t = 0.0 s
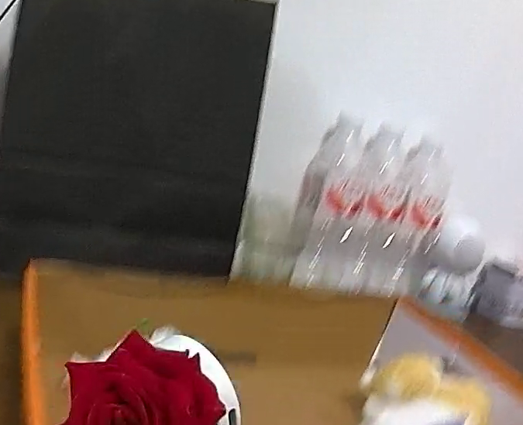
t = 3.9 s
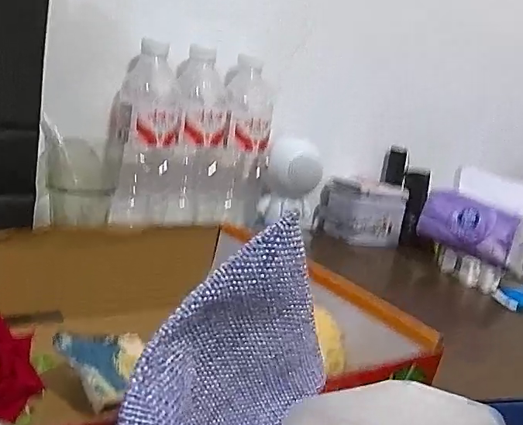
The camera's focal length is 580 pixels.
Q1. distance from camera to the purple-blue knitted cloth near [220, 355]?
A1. 15.3 cm

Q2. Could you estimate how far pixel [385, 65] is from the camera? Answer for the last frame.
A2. 87.2 cm

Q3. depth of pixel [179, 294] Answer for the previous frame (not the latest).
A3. 44.5 cm

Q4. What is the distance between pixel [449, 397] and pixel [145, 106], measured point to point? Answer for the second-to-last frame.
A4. 38.1 cm

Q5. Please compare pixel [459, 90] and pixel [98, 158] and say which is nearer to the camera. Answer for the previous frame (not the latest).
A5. Pixel [98, 158]

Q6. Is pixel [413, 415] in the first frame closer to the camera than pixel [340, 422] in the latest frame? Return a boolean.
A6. False

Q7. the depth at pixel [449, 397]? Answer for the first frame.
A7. 37.1 cm

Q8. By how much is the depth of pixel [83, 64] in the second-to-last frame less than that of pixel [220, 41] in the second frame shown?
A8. 17.9 cm

